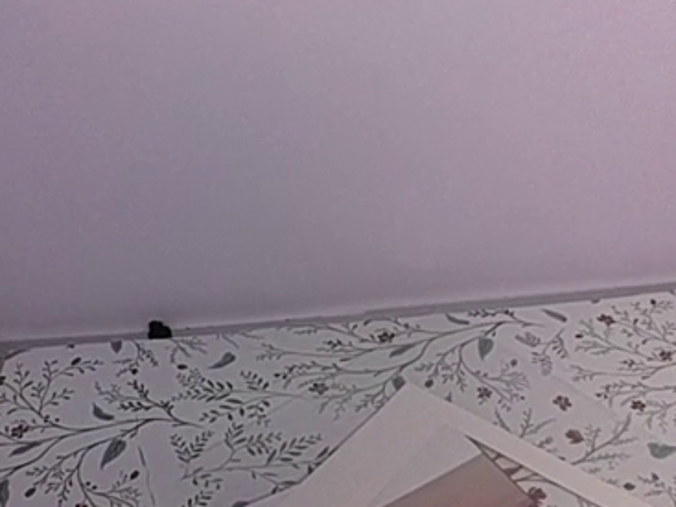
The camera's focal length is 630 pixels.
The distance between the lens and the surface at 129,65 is 18.3 in.
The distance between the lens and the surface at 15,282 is 21.5 in.
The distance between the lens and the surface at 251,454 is 18.1 in.
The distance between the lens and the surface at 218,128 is 20.0 in.
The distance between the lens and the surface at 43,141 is 19.0 in.
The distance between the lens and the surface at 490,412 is 19.8 in.
